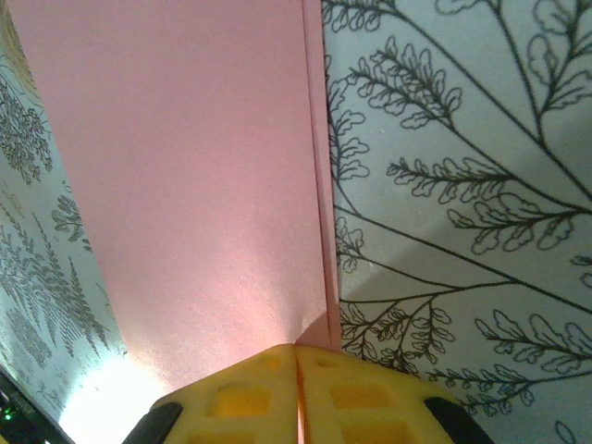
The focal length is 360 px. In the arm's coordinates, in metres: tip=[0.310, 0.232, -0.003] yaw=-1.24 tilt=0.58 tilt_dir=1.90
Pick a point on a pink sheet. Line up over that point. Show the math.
Pink sheet: at (183, 119)
Going straight down, the gripper lands at: (303, 359)
Gap right in the picture ≈ -0.029 m
Gap up in the picture ≈ 0.058 m
Picture right, in the arm's axes = (cos(yaw), sin(yaw)) = (cos(-1.24), sin(-1.24)) = (0.325, -0.946)
Picture up, in the arm's axes = (-sin(yaw), cos(yaw)) = (0.946, 0.325)
Move = gap right × picture right + gap up × picture up = -0.029 × (0.325, -0.946) + 0.058 × (0.946, 0.325) = (0.045, 0.046) m
Goal = tip + move = (0.310, 0.232) + (0.045, 0.046) = (0.355, 0.278) m
Distance to move = √(0.045² + 0.046²) = 0.064 m
Already lined up (within 0.02 m)? 0.064 ≥ 0.02, so no
